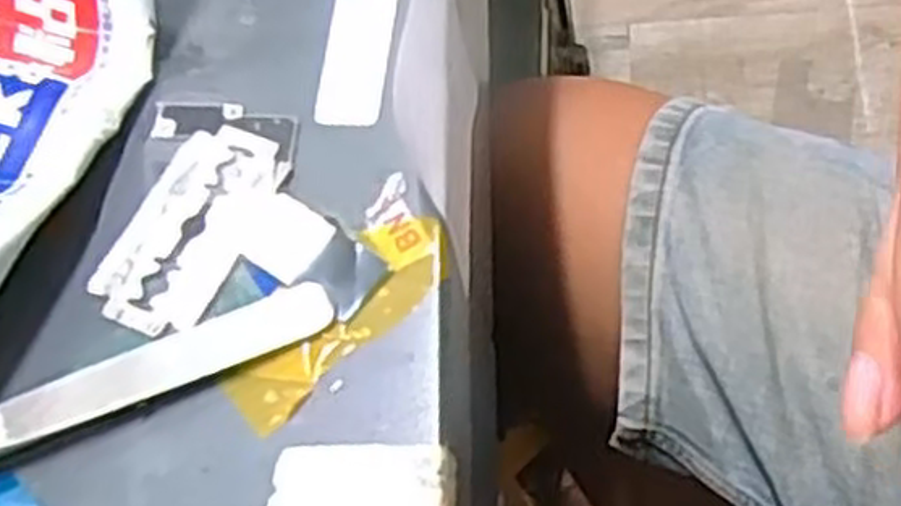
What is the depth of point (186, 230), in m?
0.201
